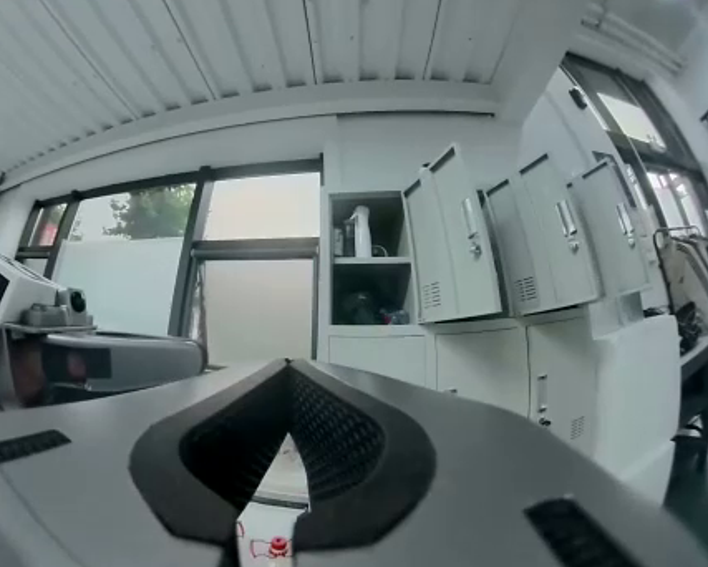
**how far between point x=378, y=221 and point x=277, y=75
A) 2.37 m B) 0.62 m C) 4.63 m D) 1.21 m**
D)

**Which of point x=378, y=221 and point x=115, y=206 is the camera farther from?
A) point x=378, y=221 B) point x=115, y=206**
B)

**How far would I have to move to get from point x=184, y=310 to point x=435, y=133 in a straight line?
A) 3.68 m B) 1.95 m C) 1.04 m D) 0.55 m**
B)

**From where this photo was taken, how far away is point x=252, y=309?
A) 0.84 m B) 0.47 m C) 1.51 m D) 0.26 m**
C)

